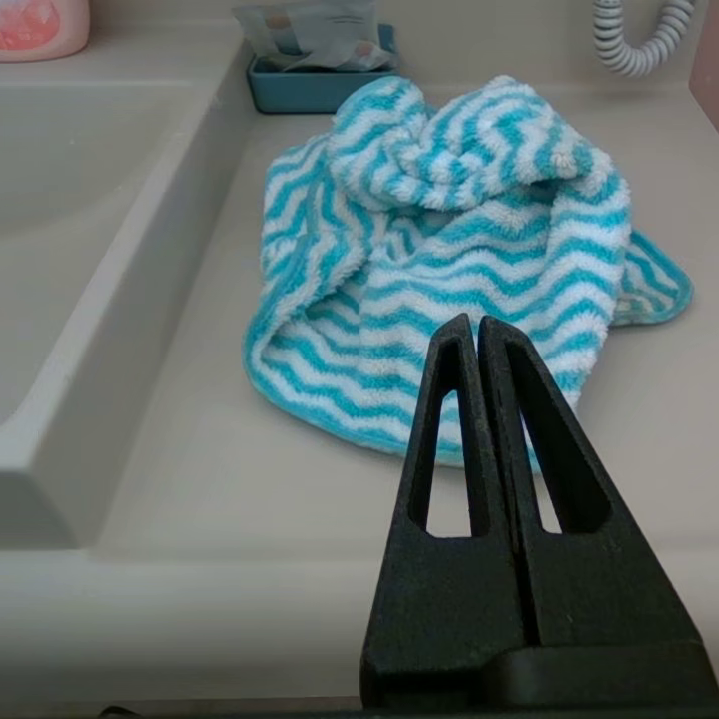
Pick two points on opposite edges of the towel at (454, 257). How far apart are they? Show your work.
Physical size ≈ 19.1 cm
Edges: (277, 405), (591, 144)
Size in the image = √((591 − 277)² + (405 − 144)²) = 408 px
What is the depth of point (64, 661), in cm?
24.4
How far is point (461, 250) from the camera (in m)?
0.328
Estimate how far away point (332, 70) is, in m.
0.473
